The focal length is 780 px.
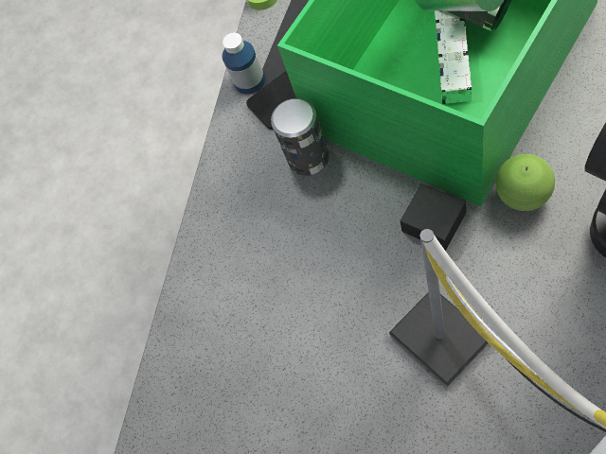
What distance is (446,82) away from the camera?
1.181 meters

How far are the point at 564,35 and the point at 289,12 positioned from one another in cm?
47.1

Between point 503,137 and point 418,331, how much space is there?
28.7 centimetres

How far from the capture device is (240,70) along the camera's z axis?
4.047 ft

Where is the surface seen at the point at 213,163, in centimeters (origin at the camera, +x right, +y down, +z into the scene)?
(-14.4, -10.3, 124.9)

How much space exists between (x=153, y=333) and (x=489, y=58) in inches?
26.35

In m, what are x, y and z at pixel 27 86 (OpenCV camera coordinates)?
(-0.849, -0.434, 2.402)

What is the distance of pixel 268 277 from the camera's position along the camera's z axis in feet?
3.759

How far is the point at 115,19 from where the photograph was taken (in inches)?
96.40

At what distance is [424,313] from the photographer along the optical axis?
106.1cm

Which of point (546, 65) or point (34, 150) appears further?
point (34, 150)

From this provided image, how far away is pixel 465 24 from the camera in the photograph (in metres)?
1.262

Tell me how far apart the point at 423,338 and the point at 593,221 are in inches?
10.95

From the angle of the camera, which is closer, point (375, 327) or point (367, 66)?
point (375, 327)

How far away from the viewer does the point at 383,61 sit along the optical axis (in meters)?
1.263

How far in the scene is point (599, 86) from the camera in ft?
3.844

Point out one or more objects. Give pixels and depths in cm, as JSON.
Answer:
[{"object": "bottle", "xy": [242, 64], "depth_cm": 122.4}, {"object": "box", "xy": [434, 215], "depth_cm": 109.5}, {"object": "can", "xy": [300, 136], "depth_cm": 110.0}]
